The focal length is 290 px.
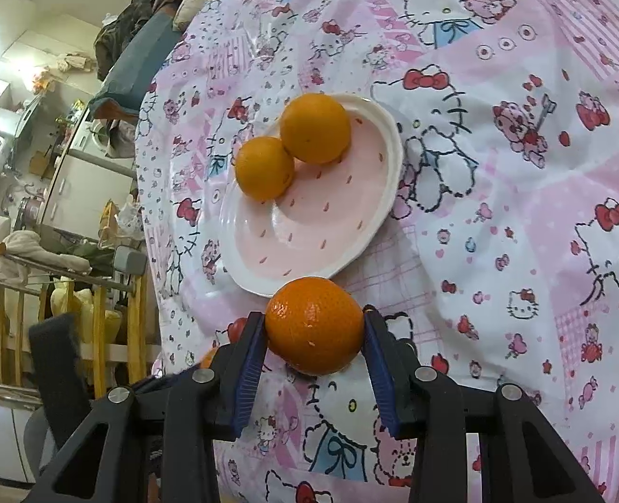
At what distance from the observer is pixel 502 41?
150mm

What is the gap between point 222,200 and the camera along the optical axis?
33.2cm

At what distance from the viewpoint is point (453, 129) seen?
7.12 inches

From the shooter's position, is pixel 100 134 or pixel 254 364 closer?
pixel 254 364

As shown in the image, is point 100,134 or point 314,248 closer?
point 314,248

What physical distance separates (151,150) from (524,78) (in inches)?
22.29

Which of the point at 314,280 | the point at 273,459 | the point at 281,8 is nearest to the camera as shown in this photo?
the point at 314,280

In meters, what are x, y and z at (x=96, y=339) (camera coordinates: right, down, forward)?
(-1.195, 0.500, 1.287)

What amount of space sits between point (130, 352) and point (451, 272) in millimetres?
1645

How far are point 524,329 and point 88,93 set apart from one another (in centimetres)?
329.8

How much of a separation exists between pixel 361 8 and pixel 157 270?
516 mm

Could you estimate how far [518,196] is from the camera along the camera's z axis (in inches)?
5.86

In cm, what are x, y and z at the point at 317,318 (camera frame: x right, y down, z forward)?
(0.3, 2.4, 10.6)

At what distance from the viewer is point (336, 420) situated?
7.36 inches

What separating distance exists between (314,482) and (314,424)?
49 millimetres

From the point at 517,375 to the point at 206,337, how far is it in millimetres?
294

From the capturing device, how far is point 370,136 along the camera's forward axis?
0.230 m

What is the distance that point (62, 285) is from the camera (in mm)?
1407

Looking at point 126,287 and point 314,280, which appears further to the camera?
point 126,287

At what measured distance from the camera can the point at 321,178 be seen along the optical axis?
0.267 m

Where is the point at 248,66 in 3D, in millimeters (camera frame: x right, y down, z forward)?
(-104, -307, 415)

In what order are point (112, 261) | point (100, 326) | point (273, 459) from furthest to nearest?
point (112, 261) → point (100, 326) → point (273, 459)

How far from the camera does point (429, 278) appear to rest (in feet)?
0.547
